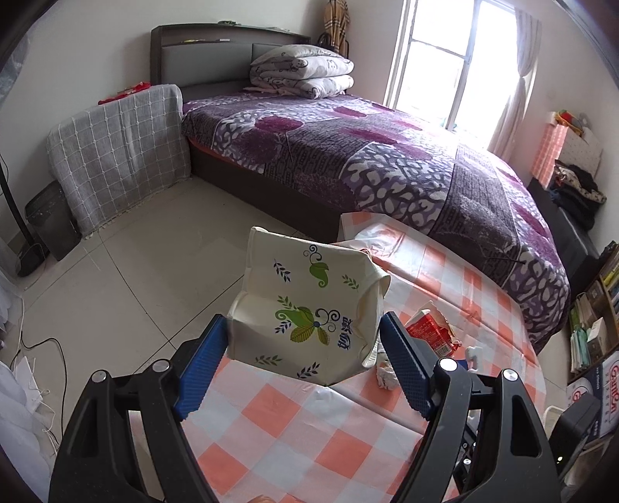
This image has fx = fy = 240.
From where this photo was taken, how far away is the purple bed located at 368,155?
25.1 in.
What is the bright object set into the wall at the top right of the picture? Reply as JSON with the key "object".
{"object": "window"}
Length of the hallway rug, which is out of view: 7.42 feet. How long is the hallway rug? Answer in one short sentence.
The hallway rug is 7.42 feet long.
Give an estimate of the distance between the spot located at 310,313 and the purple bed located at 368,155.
25.0 in.
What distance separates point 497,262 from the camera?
18.5 in.
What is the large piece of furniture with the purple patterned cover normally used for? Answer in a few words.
Sleeping or resting
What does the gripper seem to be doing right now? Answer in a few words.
Holding up a cream, leaf-patterned item
